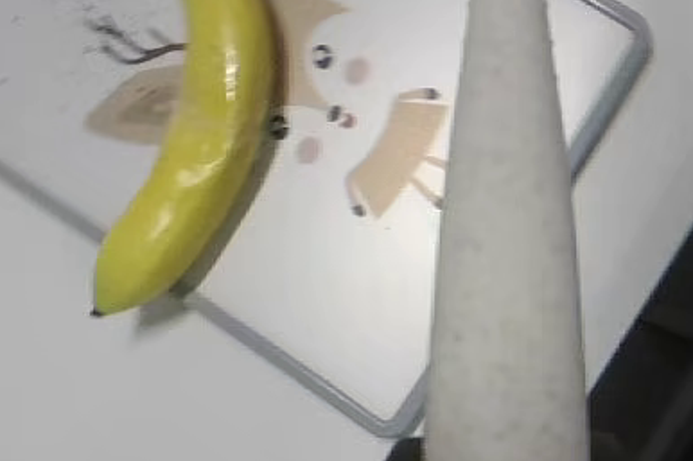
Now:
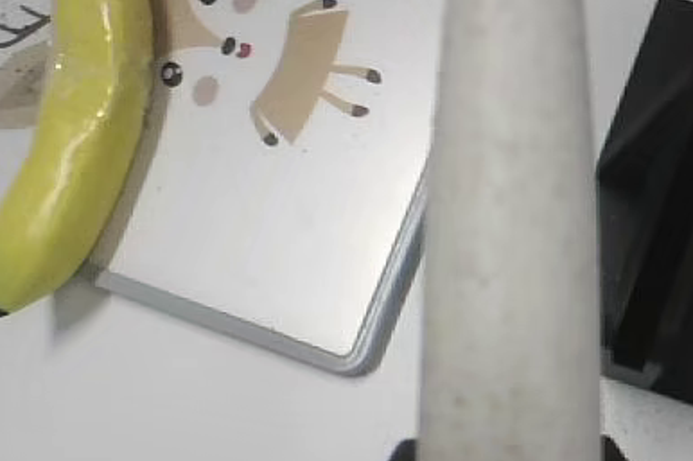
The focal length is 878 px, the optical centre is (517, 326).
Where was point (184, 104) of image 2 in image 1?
[287, 158]
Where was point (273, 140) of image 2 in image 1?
[361, 212]
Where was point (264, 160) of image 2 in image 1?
[350, 228]
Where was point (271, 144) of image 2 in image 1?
[359, 215]
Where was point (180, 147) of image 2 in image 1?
[276, 198]
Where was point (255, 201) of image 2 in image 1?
[334, 264]
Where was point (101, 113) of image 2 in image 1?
[213, 169]
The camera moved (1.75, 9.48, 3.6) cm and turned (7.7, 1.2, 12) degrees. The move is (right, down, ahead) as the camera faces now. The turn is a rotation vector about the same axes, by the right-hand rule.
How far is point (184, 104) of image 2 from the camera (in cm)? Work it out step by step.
Match in image 1: (287, 158)
Lens distortion: small
Without the rotation = (287, 158) rotated by (-7.7, -1.2, -12) degrees = (253, 329)
Disparity in y = 329 - 104 = 225 px
Pixels from centre = 329 - 326 = 3 px
Depth = (focal length · move down - pixels from centre · move ahead) / disparity = (878 · 9.48 - 3 · 3.6) / 225 = (8323.44 - 10.8) / 225 = 8312.64 / 225 = 36.9 cm
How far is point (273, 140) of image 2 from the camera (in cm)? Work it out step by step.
Match in image 1: (361, 212)
Lens distortion: small
Without the rotation = (361, 212) rotated by (-7.7, -1.2, -12) degrees = (335, 366)
Disparity in y = 366 - 140 = 226 px
Pixels from centre = 366 - 326 = 40 px
Depth = (focal length · move down - pixels from centre · move ahead) / disparity = (878 · 9.48 - 40 · 3.6) / 226 = (8323.44 - 144) / 226 = 8179.44 / 226 = 36.2 cm
